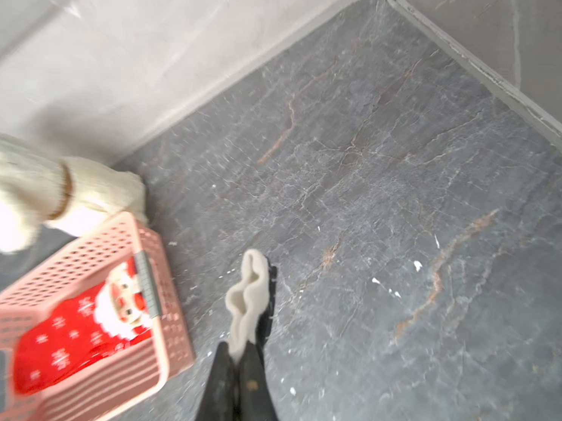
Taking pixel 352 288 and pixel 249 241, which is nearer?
pixel 352 288

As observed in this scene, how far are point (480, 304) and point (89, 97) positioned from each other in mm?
592

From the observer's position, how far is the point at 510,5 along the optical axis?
1.145 ft

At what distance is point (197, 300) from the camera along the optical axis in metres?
0.355

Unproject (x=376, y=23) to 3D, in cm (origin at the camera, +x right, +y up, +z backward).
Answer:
(15.1, 28.5, -44.5)

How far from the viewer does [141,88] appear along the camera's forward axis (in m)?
0.408

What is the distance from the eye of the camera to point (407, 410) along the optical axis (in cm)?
28.3

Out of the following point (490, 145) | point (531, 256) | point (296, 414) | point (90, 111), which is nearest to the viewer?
point (296, 414)

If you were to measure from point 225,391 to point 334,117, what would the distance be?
1.287 ft

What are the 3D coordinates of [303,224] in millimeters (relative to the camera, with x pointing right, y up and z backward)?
(27, -18, -362)

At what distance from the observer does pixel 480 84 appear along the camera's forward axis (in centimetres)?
38.2

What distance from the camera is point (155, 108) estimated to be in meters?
0.450

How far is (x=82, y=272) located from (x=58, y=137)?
9.12 inches

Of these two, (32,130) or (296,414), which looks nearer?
(296,414)

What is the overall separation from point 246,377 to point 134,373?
0.375 m

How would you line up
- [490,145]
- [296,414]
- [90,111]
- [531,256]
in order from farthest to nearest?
[90,111], [490,145], [531,256], [296,414]

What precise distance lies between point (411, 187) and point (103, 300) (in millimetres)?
427

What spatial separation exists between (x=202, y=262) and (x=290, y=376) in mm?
183

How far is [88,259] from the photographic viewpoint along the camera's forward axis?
0.357 meters

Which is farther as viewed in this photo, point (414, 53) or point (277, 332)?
point (414, 53)

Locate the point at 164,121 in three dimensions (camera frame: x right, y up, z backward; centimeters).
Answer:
(-23.3, 16.6, -47.4)

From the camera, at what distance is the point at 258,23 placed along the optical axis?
419 mm

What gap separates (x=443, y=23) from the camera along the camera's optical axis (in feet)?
1.377
